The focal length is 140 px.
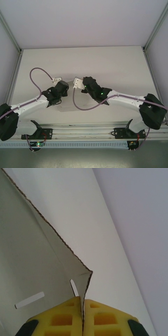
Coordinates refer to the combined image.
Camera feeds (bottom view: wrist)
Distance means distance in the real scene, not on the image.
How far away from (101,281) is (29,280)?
207mm

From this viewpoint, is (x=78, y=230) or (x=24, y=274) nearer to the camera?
(x=24, y=274)

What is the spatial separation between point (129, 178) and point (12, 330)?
53.1 centimetres

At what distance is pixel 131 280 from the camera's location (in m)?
0.499

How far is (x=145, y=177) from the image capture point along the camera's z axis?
0.445 meters

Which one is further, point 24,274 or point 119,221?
point 119,221

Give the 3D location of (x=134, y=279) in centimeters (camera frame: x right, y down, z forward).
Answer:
(19.3, 10.6, 52.1)

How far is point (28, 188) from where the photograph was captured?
0.876ft

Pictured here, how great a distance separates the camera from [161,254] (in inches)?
19.23

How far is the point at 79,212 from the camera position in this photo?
371mm

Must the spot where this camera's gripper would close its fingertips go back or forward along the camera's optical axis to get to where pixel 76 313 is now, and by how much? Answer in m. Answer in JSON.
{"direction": "back", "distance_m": 0.024}

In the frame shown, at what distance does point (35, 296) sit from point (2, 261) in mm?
72

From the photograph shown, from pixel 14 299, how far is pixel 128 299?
0.363 metres

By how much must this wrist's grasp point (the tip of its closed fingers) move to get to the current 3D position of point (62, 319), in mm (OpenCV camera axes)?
(-10, 0, -22)

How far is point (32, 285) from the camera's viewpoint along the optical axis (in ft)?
0.686

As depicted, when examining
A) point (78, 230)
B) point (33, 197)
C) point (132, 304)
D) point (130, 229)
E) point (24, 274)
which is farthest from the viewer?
point (130, 229)

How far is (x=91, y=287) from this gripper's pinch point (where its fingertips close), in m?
0.245

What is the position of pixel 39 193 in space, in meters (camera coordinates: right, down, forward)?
(-0.093, -0.124, 0.285)

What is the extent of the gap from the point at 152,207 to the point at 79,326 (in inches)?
19.55

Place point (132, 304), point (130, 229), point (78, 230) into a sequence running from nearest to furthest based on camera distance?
point (78, 230)
point (132, 304)
point (130, 229)

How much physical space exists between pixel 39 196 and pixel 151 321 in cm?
59.2

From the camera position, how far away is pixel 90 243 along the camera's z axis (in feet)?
1.223

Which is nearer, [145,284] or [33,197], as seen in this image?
[33,197]

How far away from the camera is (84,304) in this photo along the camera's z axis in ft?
0.253

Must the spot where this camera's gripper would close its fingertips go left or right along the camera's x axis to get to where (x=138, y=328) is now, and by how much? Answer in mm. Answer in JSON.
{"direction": "right", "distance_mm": 24}

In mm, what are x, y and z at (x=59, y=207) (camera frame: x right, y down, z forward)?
(-58, -104, 317)

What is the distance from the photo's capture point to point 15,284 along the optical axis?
7.73 inches
